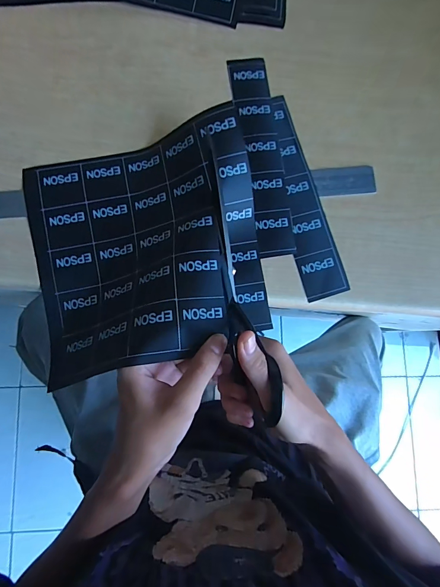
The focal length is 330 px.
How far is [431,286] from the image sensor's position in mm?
321

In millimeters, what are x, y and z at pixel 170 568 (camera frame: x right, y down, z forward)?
(-35, 194, 232)

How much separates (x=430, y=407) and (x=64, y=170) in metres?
1.185

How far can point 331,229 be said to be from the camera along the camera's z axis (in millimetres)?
323

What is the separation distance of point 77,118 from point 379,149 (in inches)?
11.96

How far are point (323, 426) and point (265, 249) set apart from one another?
0.161 metres

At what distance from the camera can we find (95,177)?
1.039 feet

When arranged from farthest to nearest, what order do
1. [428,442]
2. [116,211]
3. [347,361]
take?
[428,442] > [347,361] > [116,211]

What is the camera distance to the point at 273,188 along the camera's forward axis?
12.75 inches

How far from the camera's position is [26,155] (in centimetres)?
31.4

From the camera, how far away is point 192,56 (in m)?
0.342

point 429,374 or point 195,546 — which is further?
point 429,374

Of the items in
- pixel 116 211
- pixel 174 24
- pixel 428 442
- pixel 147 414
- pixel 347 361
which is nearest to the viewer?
pixel 147 414

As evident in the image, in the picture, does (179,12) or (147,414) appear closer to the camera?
(147,414)

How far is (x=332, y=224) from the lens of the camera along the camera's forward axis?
324 mm

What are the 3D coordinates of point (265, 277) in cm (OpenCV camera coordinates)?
(4.4, -1.5, 31.3)

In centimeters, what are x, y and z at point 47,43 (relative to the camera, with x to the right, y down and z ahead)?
(-17.2, -24.9, 32.8)

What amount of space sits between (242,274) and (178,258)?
0.071 m

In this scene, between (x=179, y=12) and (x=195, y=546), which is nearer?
(x=195, y=546)

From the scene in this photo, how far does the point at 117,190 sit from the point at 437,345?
114.0 centimetres

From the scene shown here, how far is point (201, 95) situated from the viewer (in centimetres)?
33.6

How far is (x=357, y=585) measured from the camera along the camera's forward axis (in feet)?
0.666

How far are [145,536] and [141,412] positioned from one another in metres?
0.118
